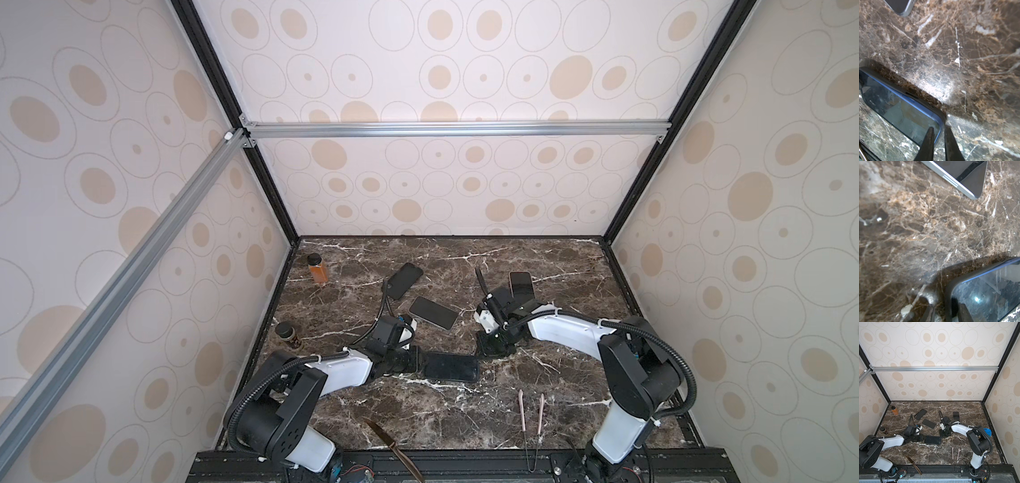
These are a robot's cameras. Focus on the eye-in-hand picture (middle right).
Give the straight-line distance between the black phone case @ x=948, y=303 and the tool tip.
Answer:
0.7 centimetres
